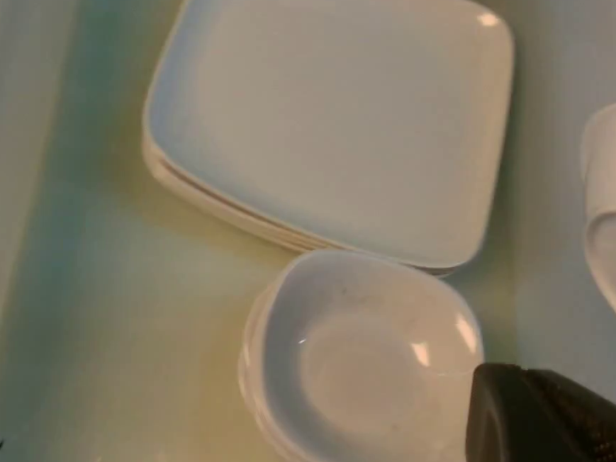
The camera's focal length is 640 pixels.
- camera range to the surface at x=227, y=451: 14.7 inches
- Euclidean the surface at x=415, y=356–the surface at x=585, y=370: 4.3 inches
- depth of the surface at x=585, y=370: 15.4 inches
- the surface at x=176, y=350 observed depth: 15.3 inches
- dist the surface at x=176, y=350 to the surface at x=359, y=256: 5.0 inches
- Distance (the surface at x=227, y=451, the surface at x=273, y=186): 6.5 inches
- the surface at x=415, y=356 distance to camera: 14.3 inches
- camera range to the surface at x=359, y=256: 14.1 inches
